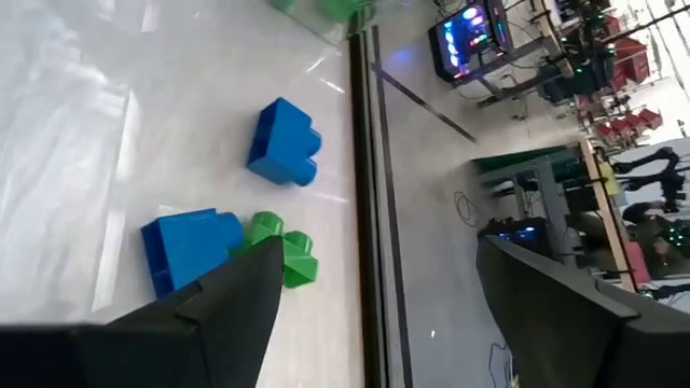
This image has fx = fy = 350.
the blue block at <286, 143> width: 58 millimetres.
